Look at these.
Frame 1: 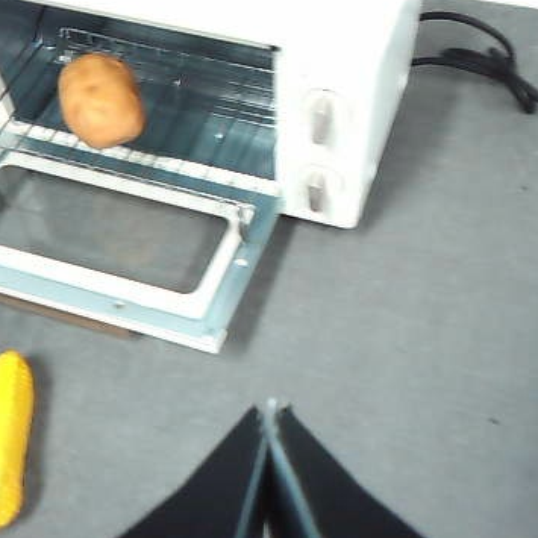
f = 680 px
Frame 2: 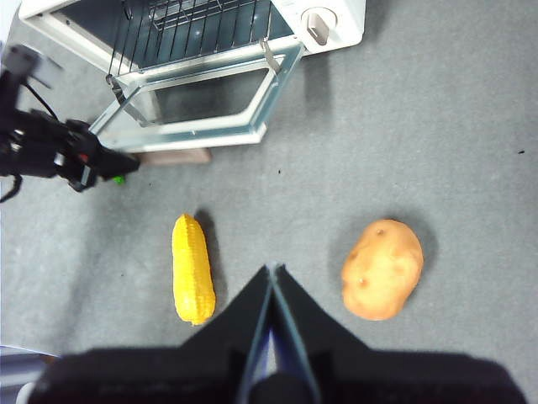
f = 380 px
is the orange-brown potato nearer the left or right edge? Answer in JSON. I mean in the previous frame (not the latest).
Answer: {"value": "left"}
